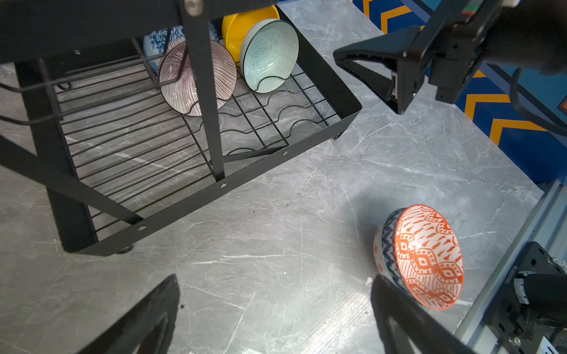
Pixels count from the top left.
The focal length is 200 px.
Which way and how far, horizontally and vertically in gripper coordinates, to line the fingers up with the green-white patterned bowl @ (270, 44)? Shift 5 millimeters left and 121 millimeters up.
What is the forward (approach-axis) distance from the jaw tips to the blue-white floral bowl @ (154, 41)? Around 310 millimeters forward.
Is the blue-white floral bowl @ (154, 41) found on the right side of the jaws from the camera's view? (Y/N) N
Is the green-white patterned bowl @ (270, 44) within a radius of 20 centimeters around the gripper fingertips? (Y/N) N
